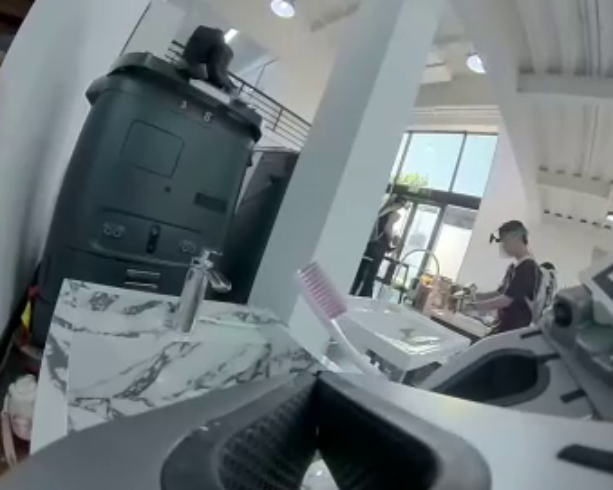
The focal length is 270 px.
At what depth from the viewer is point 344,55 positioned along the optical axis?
84.1 cm

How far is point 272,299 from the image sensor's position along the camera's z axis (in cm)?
83.7

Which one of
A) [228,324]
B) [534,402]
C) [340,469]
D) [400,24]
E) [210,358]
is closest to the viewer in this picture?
[340,469]

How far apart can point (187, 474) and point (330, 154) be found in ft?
2.65

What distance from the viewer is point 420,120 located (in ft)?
19.44

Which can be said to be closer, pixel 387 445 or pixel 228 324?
pixel 387 445

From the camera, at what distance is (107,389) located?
1.253 feet

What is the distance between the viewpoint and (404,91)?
2.585 ft

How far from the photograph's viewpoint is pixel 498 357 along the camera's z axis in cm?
15.6

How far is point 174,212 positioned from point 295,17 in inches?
232.97

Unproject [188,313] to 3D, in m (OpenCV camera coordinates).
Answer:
(-0.221, 0.129, 0.483)

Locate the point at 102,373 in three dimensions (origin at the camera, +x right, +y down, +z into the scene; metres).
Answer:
(-0.344, 0.215, 0.373)

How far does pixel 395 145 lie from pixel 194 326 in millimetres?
767

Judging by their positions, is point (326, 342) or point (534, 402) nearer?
point (534, 402)

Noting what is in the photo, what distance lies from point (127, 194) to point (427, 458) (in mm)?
836

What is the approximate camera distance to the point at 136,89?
0.62m

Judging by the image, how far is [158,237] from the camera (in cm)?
75.9

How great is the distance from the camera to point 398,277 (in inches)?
202.86

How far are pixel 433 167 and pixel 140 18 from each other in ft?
20.27

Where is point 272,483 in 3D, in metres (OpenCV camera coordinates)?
(-0.012, 0.079, 0.073)

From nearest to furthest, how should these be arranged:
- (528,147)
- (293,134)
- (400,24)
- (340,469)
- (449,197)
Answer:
(340,469) < (400,24) < (528,147) < (449,197) < (293,134)

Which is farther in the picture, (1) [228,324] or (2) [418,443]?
(1) [228,324]

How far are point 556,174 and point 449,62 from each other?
326.9cm
